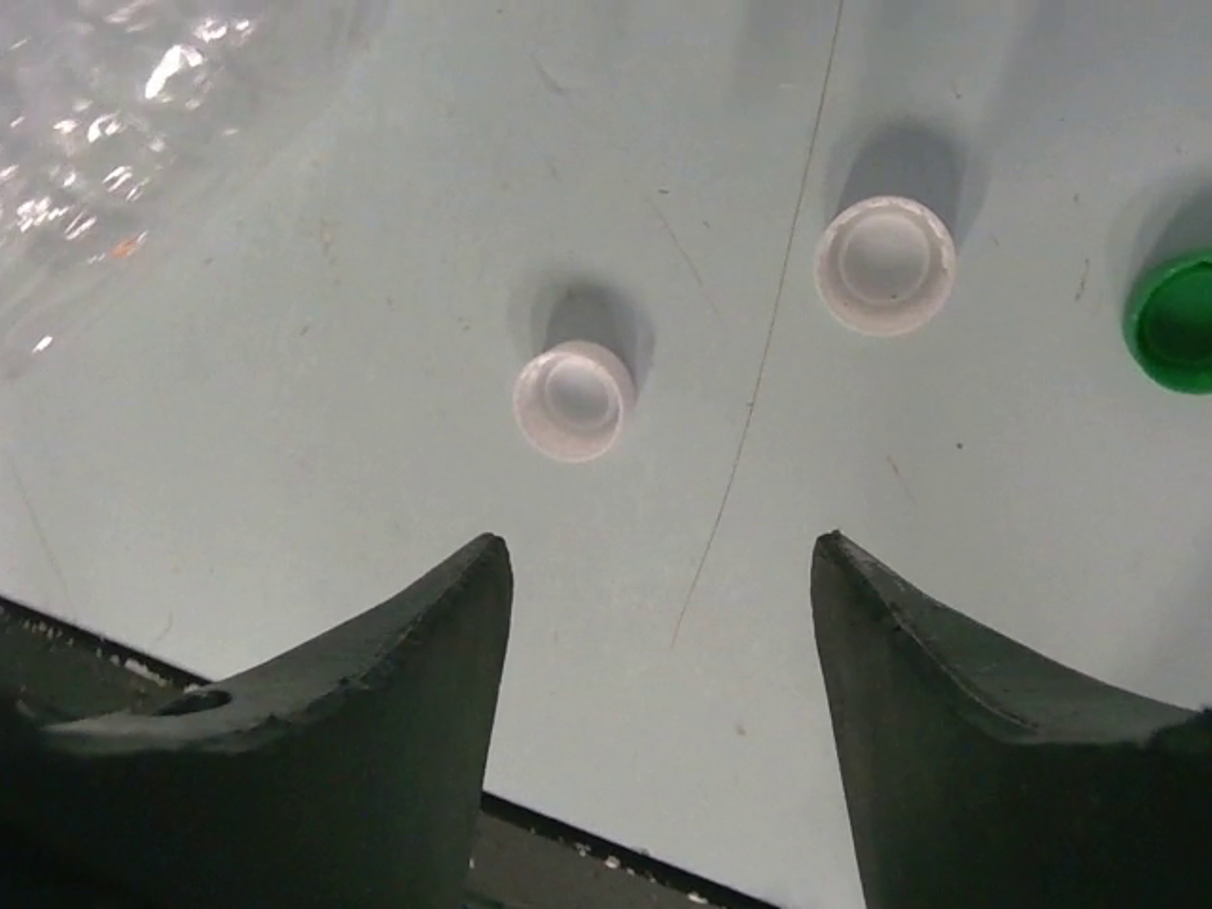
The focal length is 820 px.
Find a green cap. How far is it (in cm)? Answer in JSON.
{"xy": [1209, 302], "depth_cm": 17.6}
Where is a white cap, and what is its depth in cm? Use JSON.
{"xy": [887, 250], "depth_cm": 18.9}
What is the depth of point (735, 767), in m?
0.267
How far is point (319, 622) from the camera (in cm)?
29.1
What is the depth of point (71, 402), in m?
0.281
